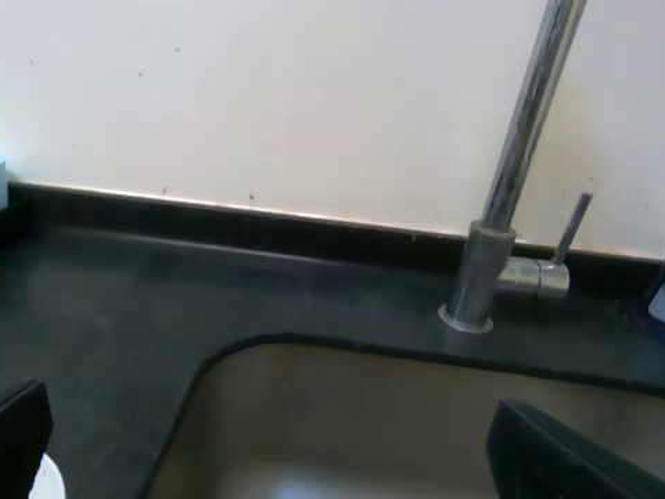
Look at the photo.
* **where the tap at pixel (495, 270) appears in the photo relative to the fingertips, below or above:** Above.
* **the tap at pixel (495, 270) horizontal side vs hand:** Right.
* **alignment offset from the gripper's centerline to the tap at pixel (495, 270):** 0.186m to the right, 0.120m down.
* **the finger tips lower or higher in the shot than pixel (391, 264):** Lower.
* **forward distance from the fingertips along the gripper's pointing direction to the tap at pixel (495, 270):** 0.261m.
